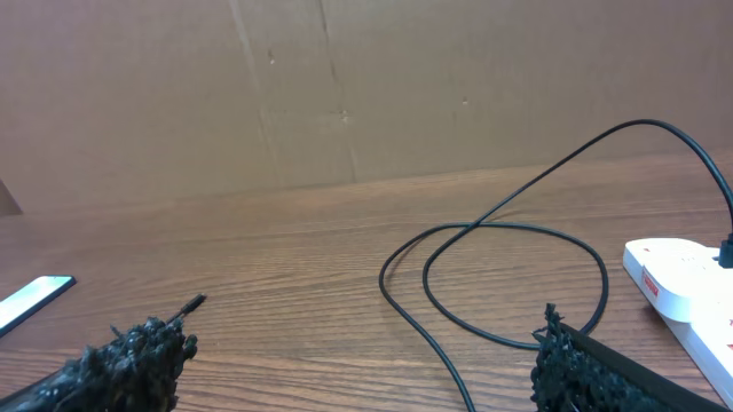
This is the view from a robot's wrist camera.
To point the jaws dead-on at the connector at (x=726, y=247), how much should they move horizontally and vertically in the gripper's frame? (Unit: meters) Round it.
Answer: right by 0.25 meters, down by 0.06 meters
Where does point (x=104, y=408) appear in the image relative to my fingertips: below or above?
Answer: below
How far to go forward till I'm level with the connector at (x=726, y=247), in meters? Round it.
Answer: 0.15 meters
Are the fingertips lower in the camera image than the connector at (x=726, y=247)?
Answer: yes
